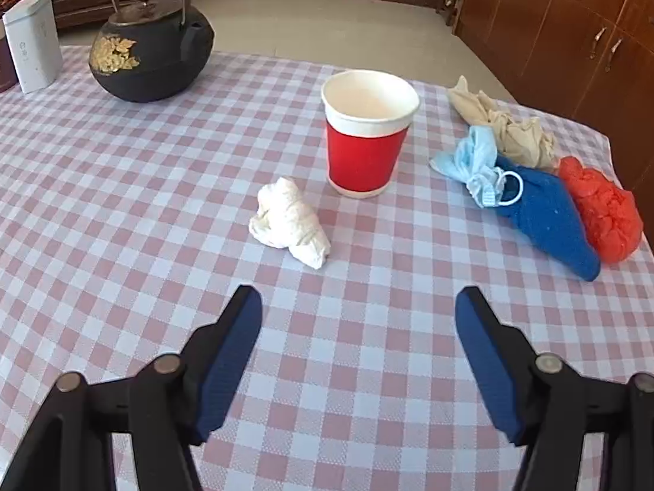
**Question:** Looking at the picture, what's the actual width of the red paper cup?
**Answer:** 0.054 m

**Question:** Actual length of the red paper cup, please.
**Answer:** 0.094 m

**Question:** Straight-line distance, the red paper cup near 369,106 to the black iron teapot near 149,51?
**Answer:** 0.222 m

